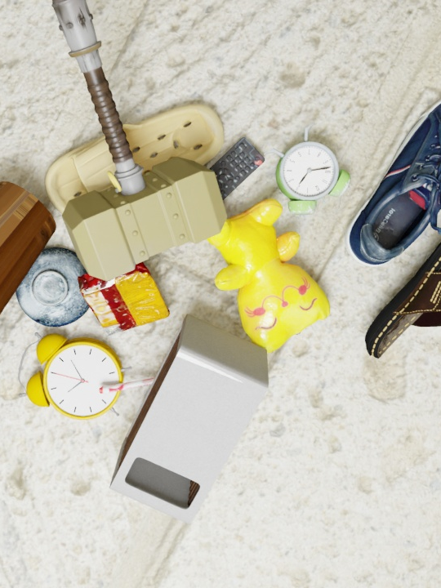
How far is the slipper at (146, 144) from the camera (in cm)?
102.1
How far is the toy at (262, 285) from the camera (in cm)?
101.7
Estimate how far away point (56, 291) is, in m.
1.011
